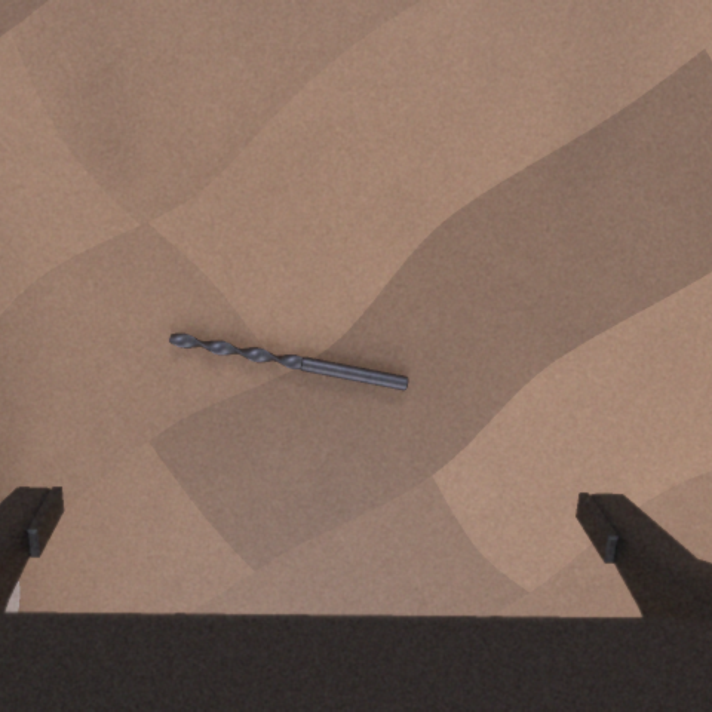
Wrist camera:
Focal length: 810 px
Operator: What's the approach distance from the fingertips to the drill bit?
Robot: About 61 mm.
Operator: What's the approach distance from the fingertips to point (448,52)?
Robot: About 65 mm.
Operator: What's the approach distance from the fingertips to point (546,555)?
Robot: About 59 mm.
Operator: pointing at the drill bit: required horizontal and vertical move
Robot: Left 5 mm; up 4 mm.
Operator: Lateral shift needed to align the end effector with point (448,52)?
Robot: Right 29 mm.
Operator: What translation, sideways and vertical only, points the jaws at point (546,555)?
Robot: Right 61 mm; down 50 mm.
